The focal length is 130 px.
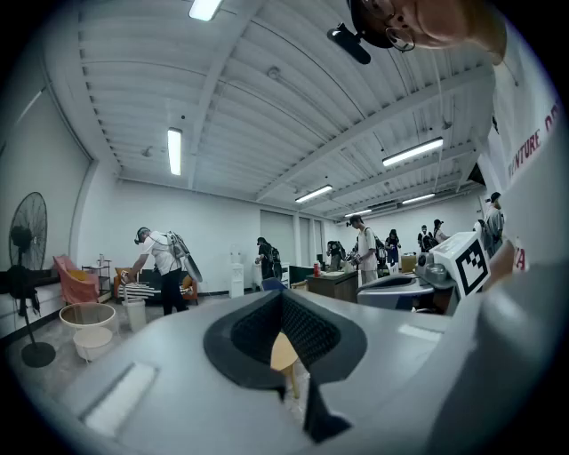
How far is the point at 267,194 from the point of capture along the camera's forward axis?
373.5cm

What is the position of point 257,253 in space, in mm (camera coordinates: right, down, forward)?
(-794, 922, 4171)

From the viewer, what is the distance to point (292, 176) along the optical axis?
112.36 inches

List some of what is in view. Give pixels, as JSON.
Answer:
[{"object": "wooden table", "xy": [283, 353]}]

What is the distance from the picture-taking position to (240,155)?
2393 millimetres

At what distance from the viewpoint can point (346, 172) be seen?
305.2 centimetres

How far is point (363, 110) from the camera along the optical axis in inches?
54.06

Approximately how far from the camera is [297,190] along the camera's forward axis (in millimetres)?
3472

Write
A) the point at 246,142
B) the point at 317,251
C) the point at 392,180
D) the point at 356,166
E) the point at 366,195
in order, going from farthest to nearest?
the point at 317,251 → the point at 366,195 → the point at 392,180 → the point at 356,166 → the point at 246,142

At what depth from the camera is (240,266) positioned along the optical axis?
3202 millimetres

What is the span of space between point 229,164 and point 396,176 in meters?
4.06

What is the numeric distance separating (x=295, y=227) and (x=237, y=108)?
14.473ft

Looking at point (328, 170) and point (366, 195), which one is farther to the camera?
point (366, 195)

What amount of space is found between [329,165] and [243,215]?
2.85 meters

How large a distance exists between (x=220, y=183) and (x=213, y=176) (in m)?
0.39

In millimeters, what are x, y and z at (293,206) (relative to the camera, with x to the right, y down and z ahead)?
(454, -722, 5204)

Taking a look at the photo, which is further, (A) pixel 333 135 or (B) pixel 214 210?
(B) pixel 214 210

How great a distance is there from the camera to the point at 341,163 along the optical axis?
8.811ft
